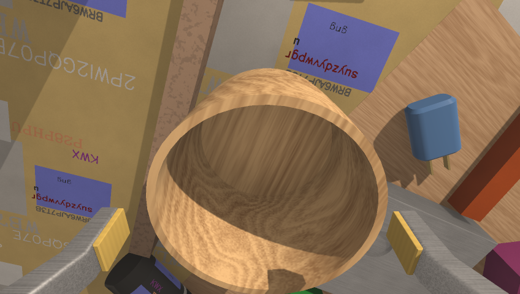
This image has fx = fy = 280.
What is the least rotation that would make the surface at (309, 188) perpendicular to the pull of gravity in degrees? 86
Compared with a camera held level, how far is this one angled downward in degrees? 66
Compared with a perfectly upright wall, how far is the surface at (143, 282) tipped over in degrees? 41
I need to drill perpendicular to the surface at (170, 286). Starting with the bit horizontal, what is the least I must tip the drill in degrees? 6
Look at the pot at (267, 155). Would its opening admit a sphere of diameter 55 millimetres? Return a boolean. true
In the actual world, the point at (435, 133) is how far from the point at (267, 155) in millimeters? 123
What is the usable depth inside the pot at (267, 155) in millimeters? 91
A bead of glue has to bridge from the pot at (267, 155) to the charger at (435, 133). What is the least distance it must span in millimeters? 48
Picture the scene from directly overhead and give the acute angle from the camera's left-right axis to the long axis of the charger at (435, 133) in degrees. 69
